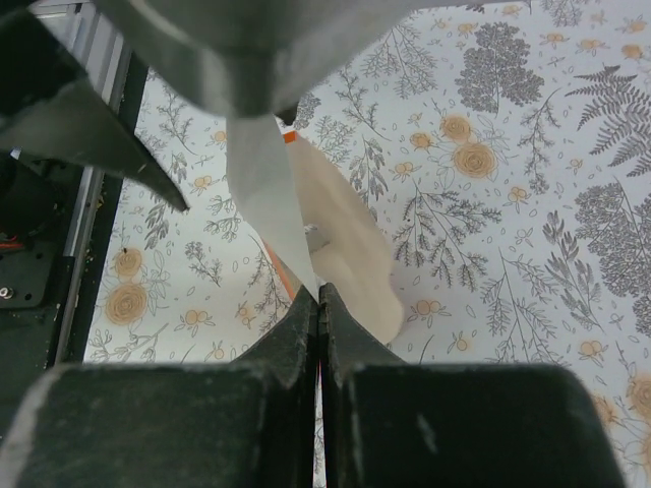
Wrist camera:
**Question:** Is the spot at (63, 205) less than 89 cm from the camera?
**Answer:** Yes

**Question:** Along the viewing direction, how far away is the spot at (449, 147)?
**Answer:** 39.4 cm

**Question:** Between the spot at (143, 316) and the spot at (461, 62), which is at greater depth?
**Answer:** The spot at (461, 62)

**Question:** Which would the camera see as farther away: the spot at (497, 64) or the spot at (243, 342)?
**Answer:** The spot at (497, 64)

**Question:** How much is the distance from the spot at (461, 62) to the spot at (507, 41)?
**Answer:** 6.0 cm

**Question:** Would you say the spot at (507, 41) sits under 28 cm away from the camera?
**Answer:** No

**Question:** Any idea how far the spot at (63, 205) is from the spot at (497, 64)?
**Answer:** 48.0 cm

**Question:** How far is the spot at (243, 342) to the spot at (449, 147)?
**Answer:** 26.9 cm

